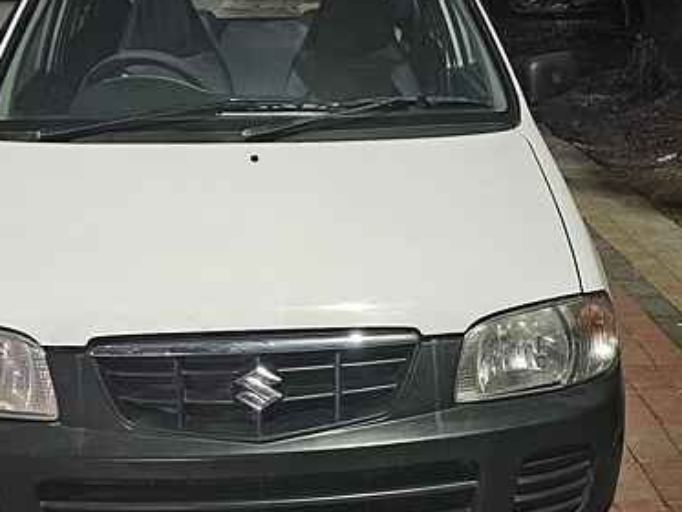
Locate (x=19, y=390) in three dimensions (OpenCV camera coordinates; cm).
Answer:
(-71, 30, 309)

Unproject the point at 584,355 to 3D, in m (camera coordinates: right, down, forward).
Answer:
(0.57, 0.23, 3.27)

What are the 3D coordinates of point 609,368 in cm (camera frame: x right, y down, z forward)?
(64, 27, 332)

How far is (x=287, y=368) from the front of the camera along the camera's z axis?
9.98 ft

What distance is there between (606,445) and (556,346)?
0.86 feet

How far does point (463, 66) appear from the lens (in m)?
4.49

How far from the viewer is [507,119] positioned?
4.11m

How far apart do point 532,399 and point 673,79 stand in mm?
9551

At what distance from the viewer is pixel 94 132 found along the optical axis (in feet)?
13.0

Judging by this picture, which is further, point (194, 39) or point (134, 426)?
point (194, 39)

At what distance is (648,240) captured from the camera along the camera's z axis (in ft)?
25.0

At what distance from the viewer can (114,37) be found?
472 cm

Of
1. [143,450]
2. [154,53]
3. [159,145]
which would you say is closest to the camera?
[143,450]

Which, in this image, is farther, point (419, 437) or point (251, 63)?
point (251, 63)

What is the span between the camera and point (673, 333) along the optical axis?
5.88m

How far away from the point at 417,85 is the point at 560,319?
1.44 meters

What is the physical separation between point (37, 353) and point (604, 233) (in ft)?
17.1

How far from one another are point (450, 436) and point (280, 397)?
38cm

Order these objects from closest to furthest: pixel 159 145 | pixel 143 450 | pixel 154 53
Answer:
pixel 143 450
pixel 159 145
pixel 154 53

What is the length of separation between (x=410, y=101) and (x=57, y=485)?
1.72 meters

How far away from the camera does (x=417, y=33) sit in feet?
15.6

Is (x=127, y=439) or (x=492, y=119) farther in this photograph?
(x=492, y=119)

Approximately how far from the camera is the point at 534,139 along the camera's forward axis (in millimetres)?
4030
